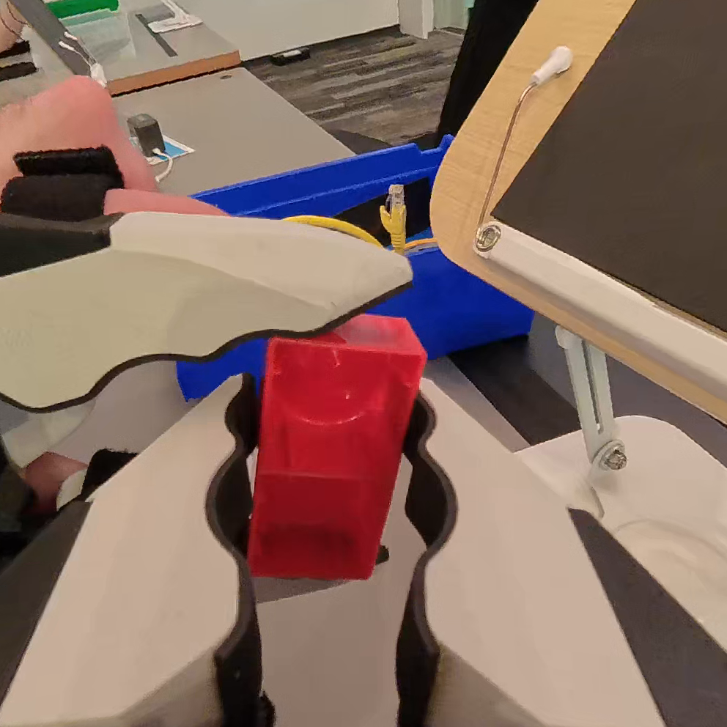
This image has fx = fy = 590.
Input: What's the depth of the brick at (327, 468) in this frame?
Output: 12.3 cm
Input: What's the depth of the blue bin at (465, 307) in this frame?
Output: 46.3 cm
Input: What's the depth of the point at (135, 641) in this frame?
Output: 6.6 cm
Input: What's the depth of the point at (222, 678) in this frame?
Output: 6.4 cm
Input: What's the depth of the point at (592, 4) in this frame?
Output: 28.2 cm
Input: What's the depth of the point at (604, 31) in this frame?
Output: 27.2 cm
